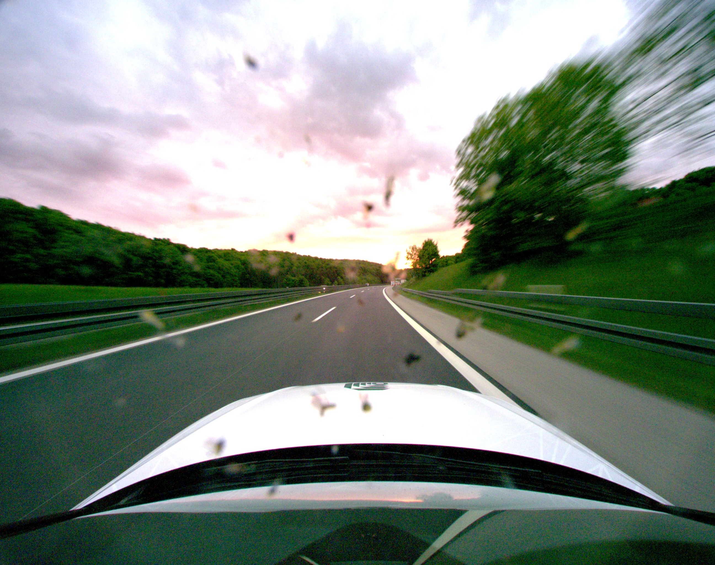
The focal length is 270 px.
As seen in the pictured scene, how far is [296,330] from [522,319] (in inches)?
264

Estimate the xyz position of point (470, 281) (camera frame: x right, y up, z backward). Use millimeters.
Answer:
(9377, -22, -23155)

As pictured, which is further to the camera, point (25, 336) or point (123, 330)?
point (123, 330)

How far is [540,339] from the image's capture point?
6307 mm

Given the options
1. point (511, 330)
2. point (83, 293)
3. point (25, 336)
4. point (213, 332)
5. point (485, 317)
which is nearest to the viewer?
point (25, 336)

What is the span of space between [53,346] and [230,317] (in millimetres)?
6027

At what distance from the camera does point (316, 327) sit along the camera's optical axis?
949 cm

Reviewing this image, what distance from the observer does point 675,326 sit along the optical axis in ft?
19.8

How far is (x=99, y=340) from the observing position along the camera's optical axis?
7251 mm

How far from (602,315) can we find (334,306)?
44.6ft

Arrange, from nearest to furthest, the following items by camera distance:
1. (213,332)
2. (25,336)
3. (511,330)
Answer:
(25,336)
(511,330)
(213,332)

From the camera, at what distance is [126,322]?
7645mm

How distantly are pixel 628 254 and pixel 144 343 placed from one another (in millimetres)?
17775

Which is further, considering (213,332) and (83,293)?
(83,293)

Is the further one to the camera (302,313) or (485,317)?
(302,313)

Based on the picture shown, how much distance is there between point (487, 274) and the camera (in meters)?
22.2

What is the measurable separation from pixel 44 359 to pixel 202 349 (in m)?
2.90

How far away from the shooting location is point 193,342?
704cm

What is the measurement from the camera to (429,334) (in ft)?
26.2

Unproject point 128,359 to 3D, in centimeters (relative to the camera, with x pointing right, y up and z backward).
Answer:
(-482, -159, -550)

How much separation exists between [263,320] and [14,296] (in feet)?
73.6

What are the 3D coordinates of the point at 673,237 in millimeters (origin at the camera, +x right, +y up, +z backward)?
(12177, 1660, -10478)

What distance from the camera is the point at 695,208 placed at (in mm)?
12065
